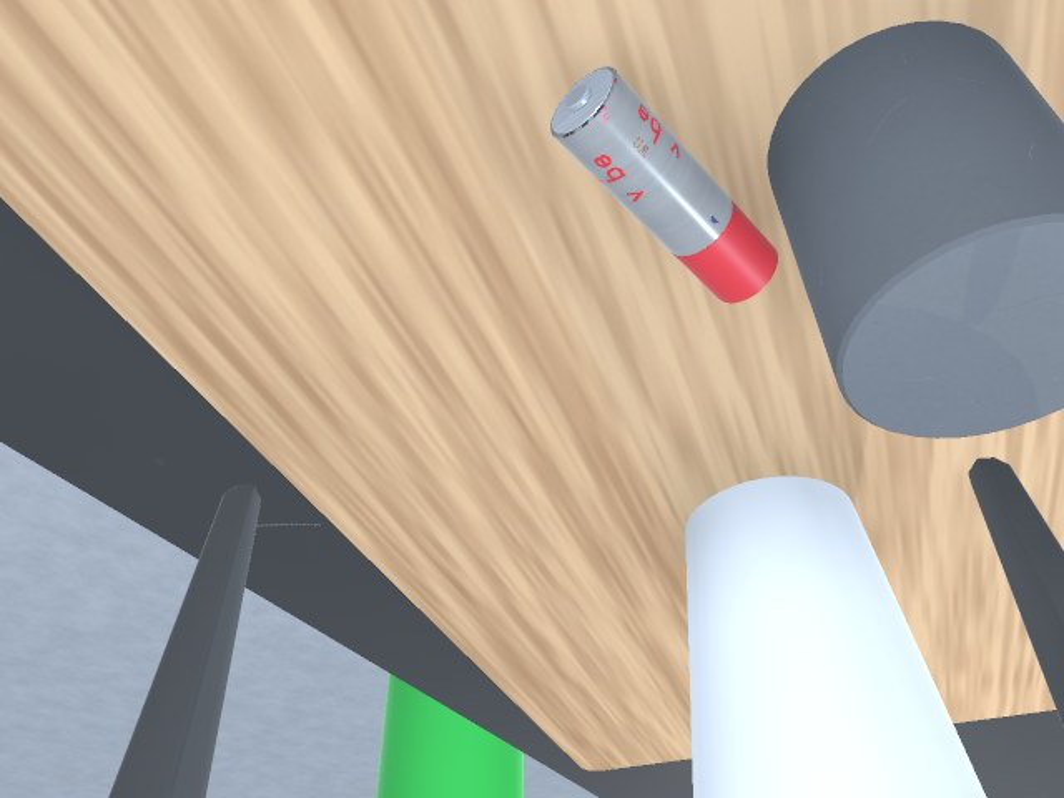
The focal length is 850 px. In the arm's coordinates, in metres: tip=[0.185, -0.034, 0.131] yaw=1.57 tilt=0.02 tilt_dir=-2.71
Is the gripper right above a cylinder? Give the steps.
Cylinder: pixel (930, 228)
Going straight down, the gripper lands at: (589, 216)
Error right in the picture ≈ 0.041 m
Error up in the picture ≈ 0.031 m
Picture right, in the arm's axes = (cos(yaw), sin(yaw)) = (cos(1.57), sin(1.57)) = (0.001, 1.000)
Picture up, in the arm's axes = (-sin(yaw), cos(yaw)) = (-1.000, 0.001)
Move = error right · picture right + error up · picture up = 0.041 · (0.001, 1.000) + 0.031 · (-1.000, 0.001) = (-0.031, 0.041) m
Target = tip + move = (0.185, -0.034) + (-0.031, 0.041) = (0.154, 0.007) m
Length of the move = √((-0.031)² + 0.041²) = 0.051 m
Lined up (within 0.02 m)? 0.051 ≥ 0.02, so no
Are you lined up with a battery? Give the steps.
Battery: pixel (662, 185)
Going straight down, the gripper lands at: (589, 216)
Error right in the picture ≈ 0.012 m
Error up in the picture ≈ 0.016 m
Picture right, in the arm's axes = (cos(yaw), sin(yaw)) = (cos(1.57), sin(1.57)) = (0.001, 1.000)
Picture up, in the arm's axes = (-sin(yaw), cos(yaw)) = (-1.000, 0.001)
Move = error right · picture right + error up · picture up = 0.012 · (0.001, 1.000) + 0.016 · (-1.000, 0.001) = (-0.016, 0.012) m
Target = tip + move = (0.185, -0.034) + (-0.016, 0.012) = (0.169, -0.022) m
Length of the move = √((-0.016)² + 0.012²) = 0.02000 m
Lined up (within 0.02 m)? 0.02000 ≥ 0.02, so no
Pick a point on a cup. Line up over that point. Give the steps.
Cup: pixel (807, 657)
Going straight down, the gripper lands at: (589, 216)
Error right in the picture ≈ 0.048 m
Error up in the picture ≈ -0.083 m
Picture right, in the arm's axes = (cos(yaw), sin(yaw)) = (cos(1.57), sin(1.57)) = (0.001, 1.000)
Picture up, in the arm's axes = (-sin(yaw), cos(yaw)) = (-1.000, 0.001)
Move = error right · picture right + error up · picture up = 0.048 · (0.001, 1.000) + (-0.083) · (-1.000, 0.001) = (0.083, 0.048) m
Target = tip + move = (0.185, -0.034) + (0.083, 0.048) = (0.268, 0.014) m
Length of the move = √(0.083² + 0.048²) = 0.096 m
Lined up to begin with (within 0.02 m)? 0.096 ≥ 0.02, so no
